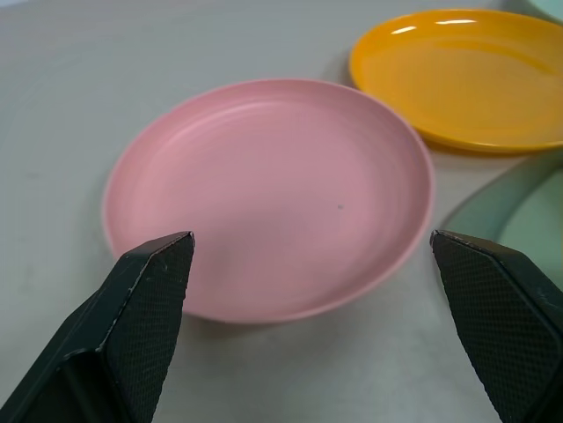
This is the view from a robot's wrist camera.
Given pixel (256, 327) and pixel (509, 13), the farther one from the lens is pixel (509, 13).
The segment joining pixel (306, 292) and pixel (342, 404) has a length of 2in.
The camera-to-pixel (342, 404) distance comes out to 6in.
